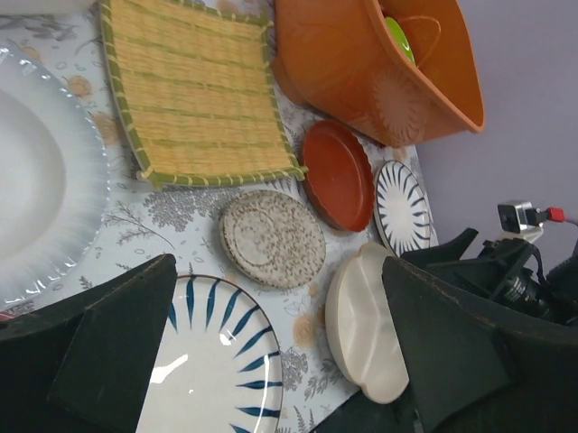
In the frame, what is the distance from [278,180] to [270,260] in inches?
4.16

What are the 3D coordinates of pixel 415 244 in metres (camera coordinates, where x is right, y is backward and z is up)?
(0.260, -0.687, -0.047)

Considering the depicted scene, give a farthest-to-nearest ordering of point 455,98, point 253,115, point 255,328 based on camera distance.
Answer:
point 455,98 → point 253,115 → point 255,328

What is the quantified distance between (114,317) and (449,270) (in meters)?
0.414

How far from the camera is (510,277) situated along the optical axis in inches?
16.27

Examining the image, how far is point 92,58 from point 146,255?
0.181 m

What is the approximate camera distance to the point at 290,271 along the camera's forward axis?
426 mm

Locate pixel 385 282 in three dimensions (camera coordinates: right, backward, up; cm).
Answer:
(4.3, -14.8, -2.6)

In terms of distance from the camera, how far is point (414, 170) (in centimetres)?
76.8

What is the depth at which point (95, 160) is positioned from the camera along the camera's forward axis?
0.259 m

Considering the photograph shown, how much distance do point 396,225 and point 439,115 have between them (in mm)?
216

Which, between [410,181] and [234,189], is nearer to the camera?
[234,189]

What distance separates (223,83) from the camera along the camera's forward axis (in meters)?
0.408

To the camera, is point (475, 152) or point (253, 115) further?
point (475, 152)

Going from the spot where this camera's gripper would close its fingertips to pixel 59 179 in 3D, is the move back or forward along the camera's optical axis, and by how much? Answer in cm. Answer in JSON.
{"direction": "forward", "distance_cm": 10.0}

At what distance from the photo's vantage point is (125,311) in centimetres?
10.3

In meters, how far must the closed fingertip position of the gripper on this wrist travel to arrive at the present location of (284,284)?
0.262

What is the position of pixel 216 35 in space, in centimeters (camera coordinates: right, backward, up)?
(-7.7, -41.4, 21.7)

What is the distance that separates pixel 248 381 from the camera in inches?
13.75

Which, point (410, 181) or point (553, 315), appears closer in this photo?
point (553, 315)

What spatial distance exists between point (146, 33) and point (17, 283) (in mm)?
262

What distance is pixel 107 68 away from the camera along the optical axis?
0.317 metres

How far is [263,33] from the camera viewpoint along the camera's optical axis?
46.2 cm

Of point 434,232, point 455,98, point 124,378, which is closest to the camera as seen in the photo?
point 124,378

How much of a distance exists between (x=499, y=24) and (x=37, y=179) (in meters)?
0.850

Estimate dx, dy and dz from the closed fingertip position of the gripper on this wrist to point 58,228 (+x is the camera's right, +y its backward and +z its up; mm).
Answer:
(-150, -89, 12)

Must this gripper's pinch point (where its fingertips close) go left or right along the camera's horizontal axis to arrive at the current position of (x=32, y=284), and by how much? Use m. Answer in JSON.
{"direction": "left", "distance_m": 0.153}
